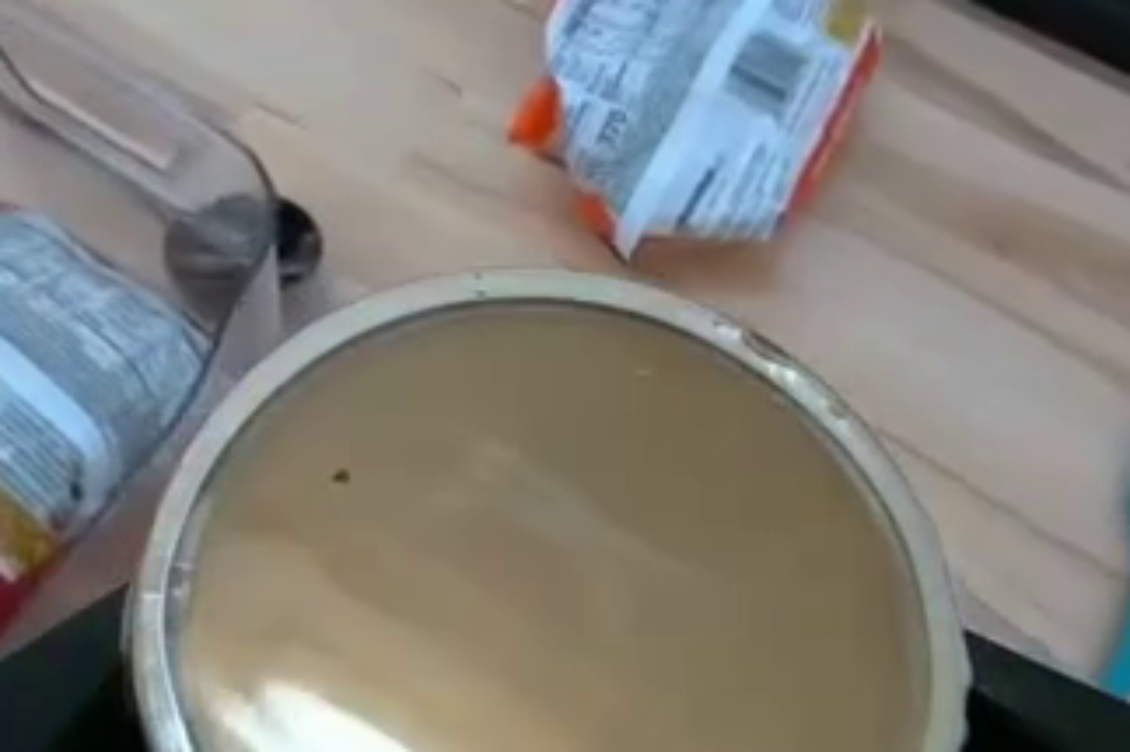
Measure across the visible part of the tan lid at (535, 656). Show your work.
Physical size ~ 5.9 cm
Edges: (138, 630), (958, 685)
Apparent size = sqrt((958 - 138)**2 + (685 - 630)**2) = 822 px
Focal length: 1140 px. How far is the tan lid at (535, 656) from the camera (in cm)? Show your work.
Distance from the camera = focal length * physical size / apparent size = 1140 * 5.9 / 822 = 8.2 cm
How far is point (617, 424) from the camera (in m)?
0.091
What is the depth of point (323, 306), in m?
0.382
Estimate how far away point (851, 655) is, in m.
0.081
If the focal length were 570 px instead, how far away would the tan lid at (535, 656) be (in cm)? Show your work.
Distance from the camera = focal length * physical size / apparent size = 570 * 5.9 / 822 = 4.1 cm
